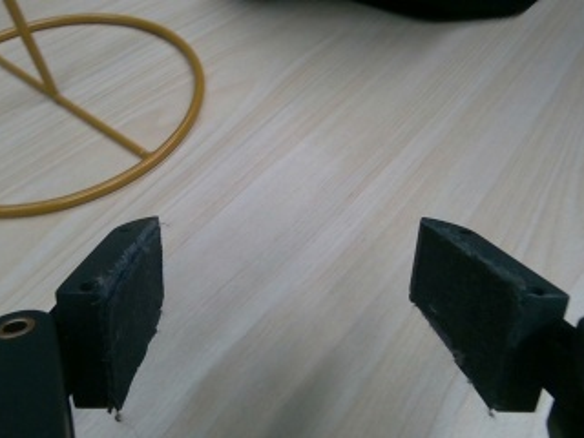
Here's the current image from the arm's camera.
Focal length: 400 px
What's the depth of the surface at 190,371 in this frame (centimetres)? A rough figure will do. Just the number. 13
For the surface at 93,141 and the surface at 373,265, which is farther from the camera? surface at 93,141
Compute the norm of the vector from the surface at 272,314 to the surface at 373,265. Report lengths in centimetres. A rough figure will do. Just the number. 4
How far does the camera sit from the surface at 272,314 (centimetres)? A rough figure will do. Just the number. 14
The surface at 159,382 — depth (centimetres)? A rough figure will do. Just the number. 13
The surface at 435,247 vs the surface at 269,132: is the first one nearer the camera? yes
